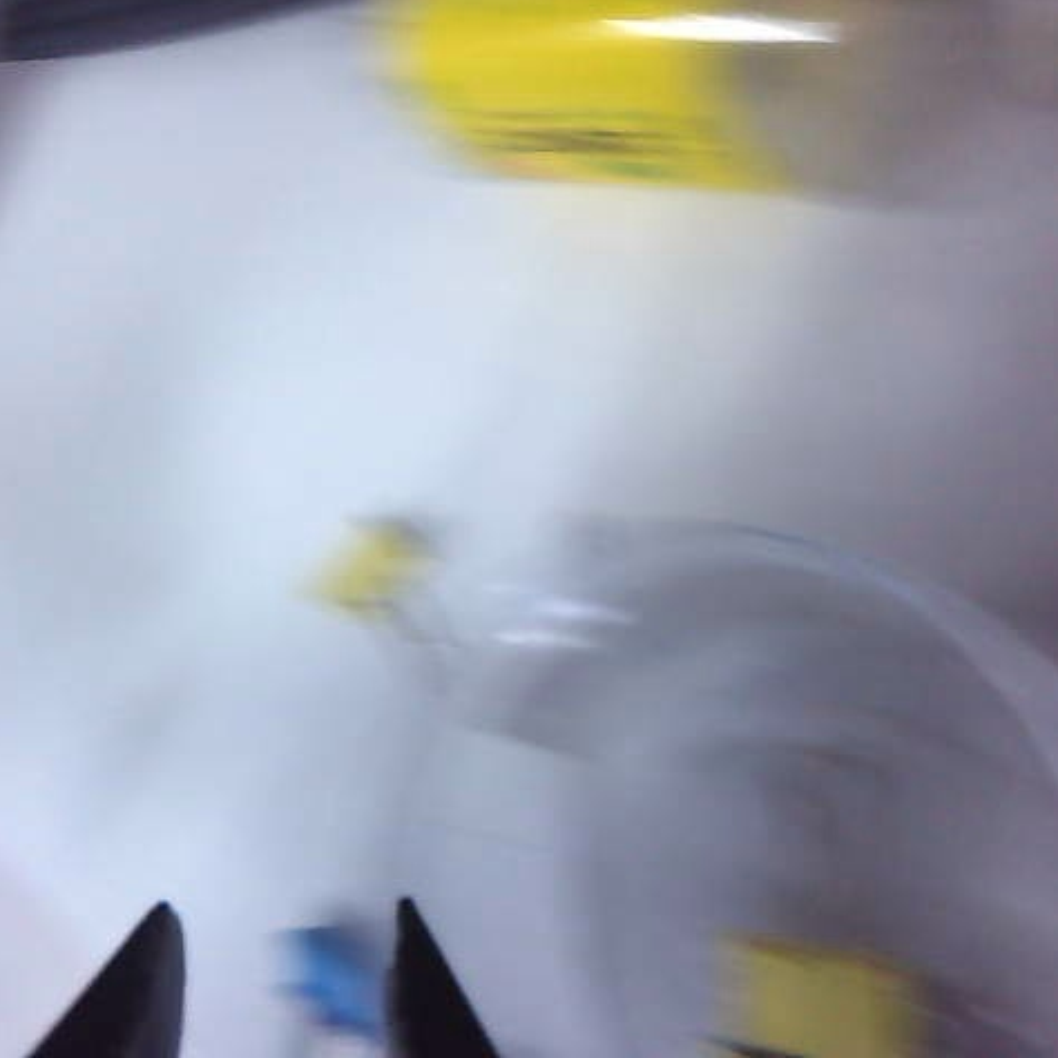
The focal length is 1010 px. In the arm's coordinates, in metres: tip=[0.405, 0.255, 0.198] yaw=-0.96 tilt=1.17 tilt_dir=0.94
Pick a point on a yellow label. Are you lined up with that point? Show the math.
Yellow label: pixel (561, 81)
Spot straight below the gripper: (737, 1002)
Gap right in the picture ≈ 0.010 m (as if seen from straight overhead; perspective puts the point's pixel left of the landing spot)
Gap up in the picture ≈ 0.168 m
Picture right, in the arm's axes = (cos(yaw), sin(yaw)) = (cos(-0.96), sin(-0.96)) = (0.574, -0.819)
Picture up, in the arm's axes = (-sin(yaw), cos(yaw)) = (0.819, 0.574)
Move = gap right × picture right + gap up × picture up = 0.010 × (0.574, -0.819) + 0.168 × (0.819, 0.574) = (0.143, 0.088) m
Goal = tip + move = (0.405, 0.255) + (0.143, 0.088) = (0.548, 0.343) m
Distance to move = √(0.143² + 0.088²) = 0.168 m
Lined up (within 0.02 m)? 0.168 ≥ 0.02, so no
